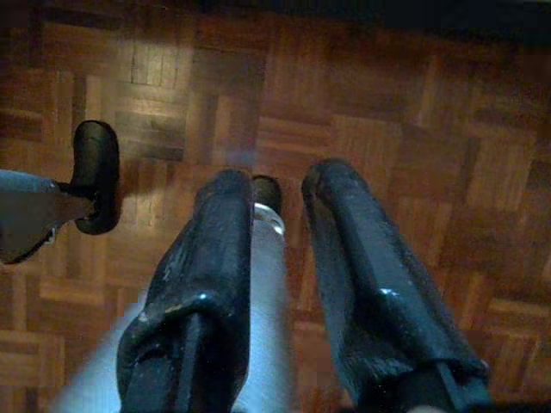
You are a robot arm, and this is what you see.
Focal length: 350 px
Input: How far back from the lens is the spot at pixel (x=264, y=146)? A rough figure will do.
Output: 63 cm
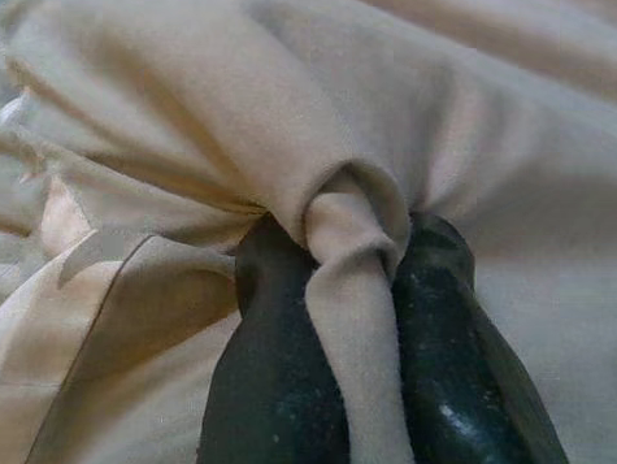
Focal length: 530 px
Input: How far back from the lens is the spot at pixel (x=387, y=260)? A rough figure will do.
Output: 6 cm
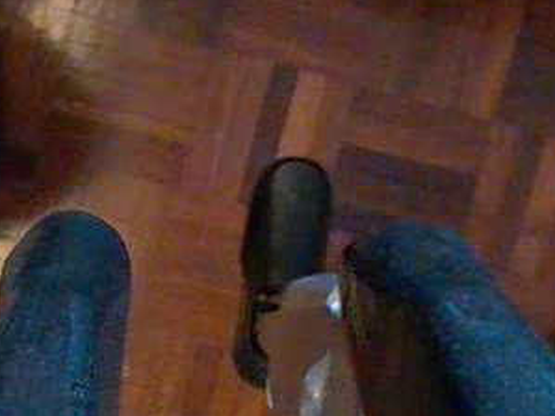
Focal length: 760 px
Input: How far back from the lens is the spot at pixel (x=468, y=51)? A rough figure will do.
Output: 67 cm
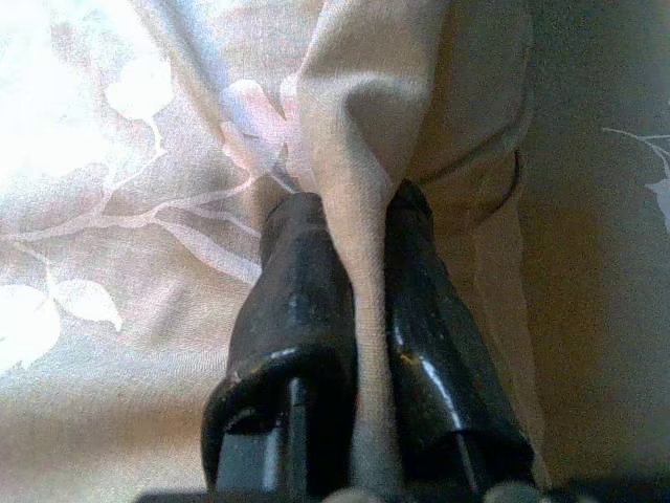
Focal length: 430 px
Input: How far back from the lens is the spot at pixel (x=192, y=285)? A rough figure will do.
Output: 9 cm
